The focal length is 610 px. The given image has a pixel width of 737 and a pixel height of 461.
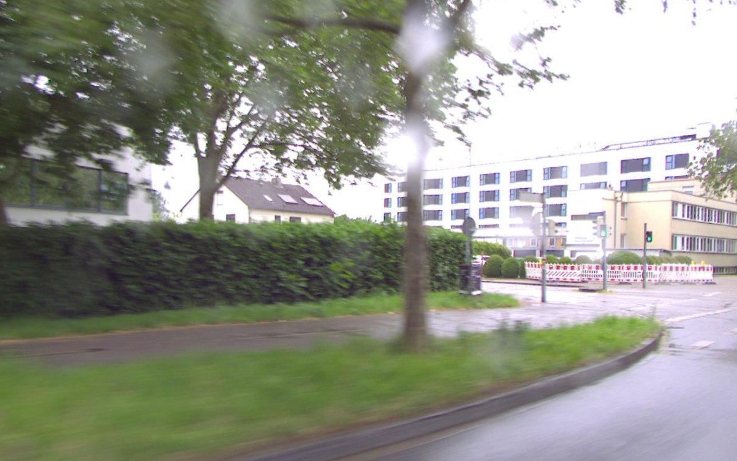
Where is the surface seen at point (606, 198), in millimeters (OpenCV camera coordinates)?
(20028, -2569, 53869)

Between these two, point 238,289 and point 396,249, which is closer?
point 238,289

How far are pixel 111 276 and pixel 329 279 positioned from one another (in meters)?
6.52

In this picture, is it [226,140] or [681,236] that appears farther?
[681,236]

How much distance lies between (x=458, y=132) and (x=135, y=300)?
27.9 feet

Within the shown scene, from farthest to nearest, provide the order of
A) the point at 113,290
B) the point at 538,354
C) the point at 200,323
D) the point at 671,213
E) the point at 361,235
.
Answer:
the point at 671,213 > the point at 361,235 > the point at 113,290 > the point at 200,323 > the point at 538,354

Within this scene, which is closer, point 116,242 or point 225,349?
point 225,349

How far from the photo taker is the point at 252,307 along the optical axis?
13752 mm

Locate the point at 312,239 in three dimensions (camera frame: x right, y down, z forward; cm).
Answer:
(-168, 26, 1797)

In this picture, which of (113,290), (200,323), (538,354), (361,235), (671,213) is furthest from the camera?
(671,213)

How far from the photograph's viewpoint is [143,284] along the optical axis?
14.5 metres

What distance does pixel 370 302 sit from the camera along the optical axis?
1564 centimetres

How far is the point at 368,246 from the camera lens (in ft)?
63.8

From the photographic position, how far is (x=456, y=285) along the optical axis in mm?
22996

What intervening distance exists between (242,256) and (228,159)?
1382 centimetres

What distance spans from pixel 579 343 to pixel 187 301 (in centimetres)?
976

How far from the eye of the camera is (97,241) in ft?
44.7

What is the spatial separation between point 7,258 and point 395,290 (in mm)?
11828

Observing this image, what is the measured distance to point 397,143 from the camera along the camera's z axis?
2433 centimetres

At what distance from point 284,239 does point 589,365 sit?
10.7 m

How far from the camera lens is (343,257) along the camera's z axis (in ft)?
61.4

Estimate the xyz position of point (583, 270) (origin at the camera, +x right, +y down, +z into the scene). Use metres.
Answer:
(12.27, 2.25, 36.21)

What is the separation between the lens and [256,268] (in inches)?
662
